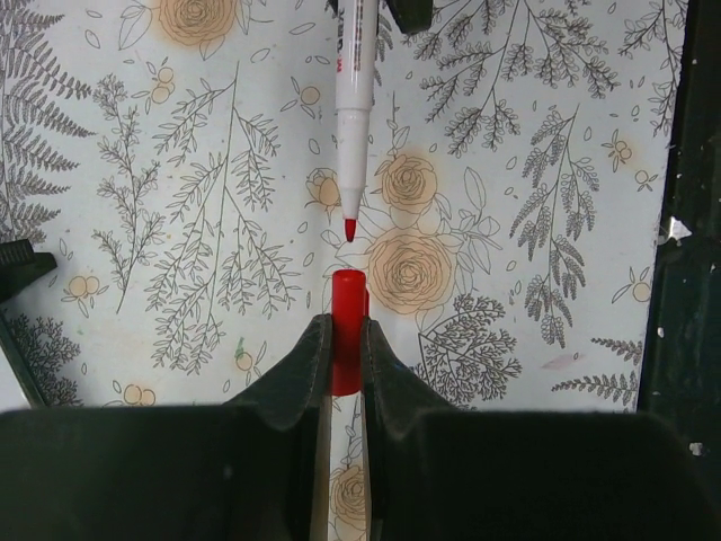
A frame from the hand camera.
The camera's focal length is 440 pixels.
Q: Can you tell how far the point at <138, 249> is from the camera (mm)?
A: 218 mm
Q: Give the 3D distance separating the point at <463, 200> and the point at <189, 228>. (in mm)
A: 132 mm
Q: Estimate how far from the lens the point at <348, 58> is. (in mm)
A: 117 mm
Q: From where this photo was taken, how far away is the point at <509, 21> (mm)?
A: 208 mm
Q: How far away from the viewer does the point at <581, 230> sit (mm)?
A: 199 mm
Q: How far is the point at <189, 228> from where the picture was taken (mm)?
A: 216 mm
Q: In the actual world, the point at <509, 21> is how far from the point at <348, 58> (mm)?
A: 134 mm
